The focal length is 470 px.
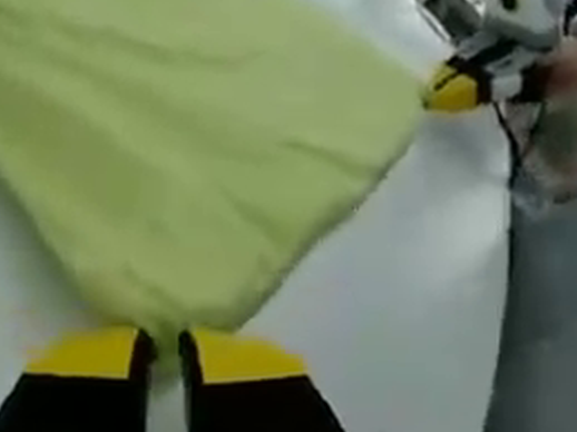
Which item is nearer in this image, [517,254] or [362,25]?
[517,254]

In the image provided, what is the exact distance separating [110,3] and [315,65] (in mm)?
150

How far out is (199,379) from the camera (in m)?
0.094

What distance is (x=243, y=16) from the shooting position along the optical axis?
282 mm

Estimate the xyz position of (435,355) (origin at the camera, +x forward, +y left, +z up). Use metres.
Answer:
(0.243, -0.083, -0.077)

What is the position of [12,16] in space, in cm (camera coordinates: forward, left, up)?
(15.1, 10.7, 7.8)

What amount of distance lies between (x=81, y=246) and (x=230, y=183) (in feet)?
0.221

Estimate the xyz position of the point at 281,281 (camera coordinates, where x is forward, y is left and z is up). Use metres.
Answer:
(0.194, 0.002, -0.027)

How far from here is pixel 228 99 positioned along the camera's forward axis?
21.2cm

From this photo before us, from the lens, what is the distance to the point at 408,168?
340 millimetres

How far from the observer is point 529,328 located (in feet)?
1.127

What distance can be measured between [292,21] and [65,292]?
277 mm

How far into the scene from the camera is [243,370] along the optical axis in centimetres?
9.9

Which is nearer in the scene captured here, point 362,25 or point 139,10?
point 139,10

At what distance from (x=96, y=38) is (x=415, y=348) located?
0.213 m

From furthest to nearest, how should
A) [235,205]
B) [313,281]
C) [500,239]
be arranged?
[500,239], [313,281], [235,205]

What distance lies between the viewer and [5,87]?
0.443 feet

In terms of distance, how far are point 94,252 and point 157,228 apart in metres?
0.023

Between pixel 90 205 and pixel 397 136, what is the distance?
24.9 centimetres

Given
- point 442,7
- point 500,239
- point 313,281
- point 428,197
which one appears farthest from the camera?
point 442,7

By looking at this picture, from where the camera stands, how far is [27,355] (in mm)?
114

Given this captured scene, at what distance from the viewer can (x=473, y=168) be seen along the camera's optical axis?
17.74 inches

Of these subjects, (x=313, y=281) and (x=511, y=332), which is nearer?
(x=313, y=281)
